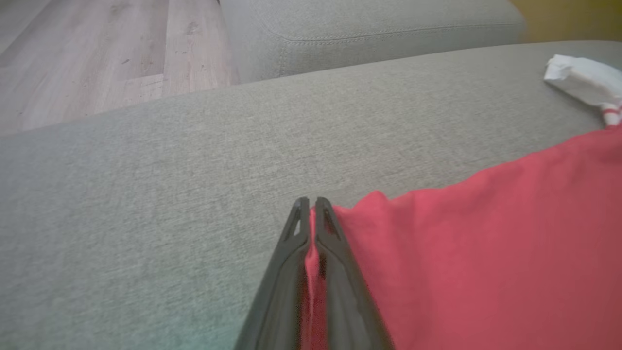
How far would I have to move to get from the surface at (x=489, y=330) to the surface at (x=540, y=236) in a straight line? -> 2.2 inches
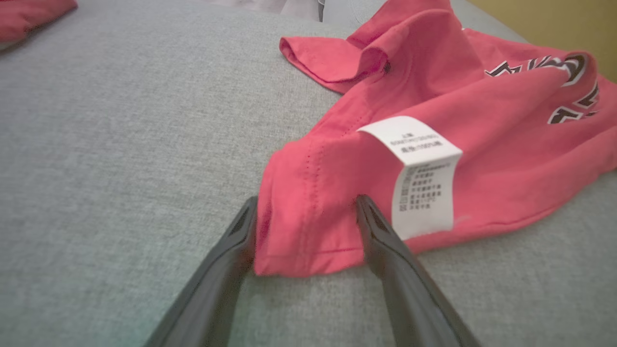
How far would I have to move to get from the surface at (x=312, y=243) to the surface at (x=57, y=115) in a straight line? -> 5.5 inches
